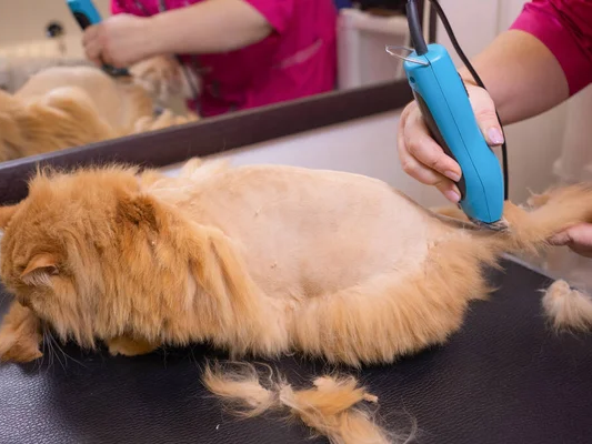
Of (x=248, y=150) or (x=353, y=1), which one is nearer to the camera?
(x=248, y=150)

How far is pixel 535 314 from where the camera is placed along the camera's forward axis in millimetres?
734

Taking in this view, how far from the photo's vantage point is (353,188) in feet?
2.09

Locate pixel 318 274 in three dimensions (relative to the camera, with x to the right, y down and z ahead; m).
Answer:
(0.02, 0.06, 0.62)

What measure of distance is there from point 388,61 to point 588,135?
1.29ft

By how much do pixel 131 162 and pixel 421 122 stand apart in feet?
1.53

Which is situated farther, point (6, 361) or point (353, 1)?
point (353, 1)

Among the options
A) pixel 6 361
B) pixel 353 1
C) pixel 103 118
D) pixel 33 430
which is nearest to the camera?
pixel 33 430

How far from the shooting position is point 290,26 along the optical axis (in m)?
1.11

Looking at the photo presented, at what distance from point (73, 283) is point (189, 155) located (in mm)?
374

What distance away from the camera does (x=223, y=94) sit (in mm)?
1075

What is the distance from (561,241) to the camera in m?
0.67

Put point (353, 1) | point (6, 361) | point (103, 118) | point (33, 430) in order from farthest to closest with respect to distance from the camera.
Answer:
point (353, 1)
point (103, 118)
point (6, 361)
point (33, 430)

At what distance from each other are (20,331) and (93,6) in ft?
1.92

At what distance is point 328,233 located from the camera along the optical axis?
2.05 feet

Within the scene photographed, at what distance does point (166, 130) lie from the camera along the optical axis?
3.07 feet

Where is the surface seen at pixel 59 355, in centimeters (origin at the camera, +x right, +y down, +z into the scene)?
(-28, 16, 70)

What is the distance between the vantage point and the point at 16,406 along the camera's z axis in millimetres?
616

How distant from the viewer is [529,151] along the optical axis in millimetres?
1171

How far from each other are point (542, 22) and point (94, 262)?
679 mm

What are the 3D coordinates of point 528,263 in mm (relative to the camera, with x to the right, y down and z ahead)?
(347, 62, 878)

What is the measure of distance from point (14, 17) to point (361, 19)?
0.66m

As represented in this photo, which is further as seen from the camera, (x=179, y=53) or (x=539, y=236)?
(x=179, y=53)
